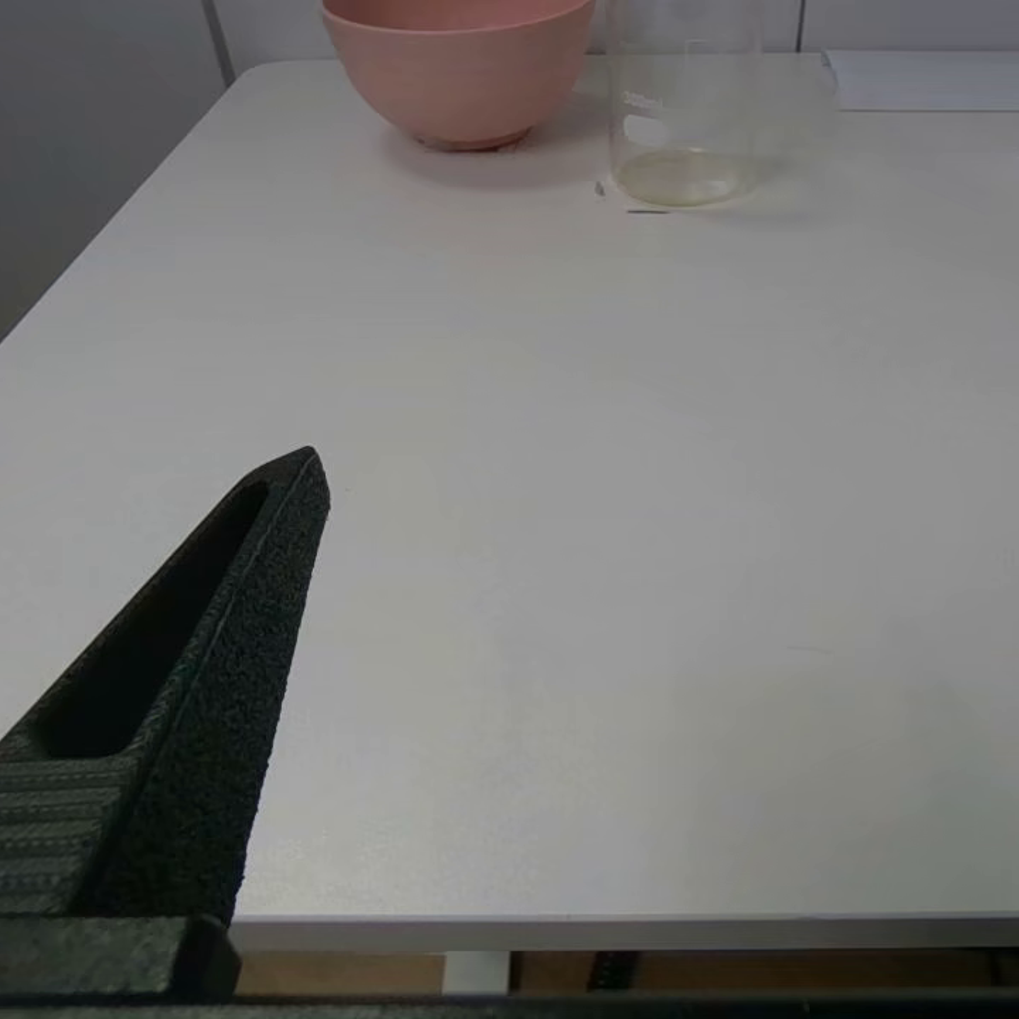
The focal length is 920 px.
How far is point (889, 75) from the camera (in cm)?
57.3
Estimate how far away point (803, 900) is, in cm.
21.0
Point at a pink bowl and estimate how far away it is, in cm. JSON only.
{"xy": [462, 65], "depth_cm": 45.3}
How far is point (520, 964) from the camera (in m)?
0.214
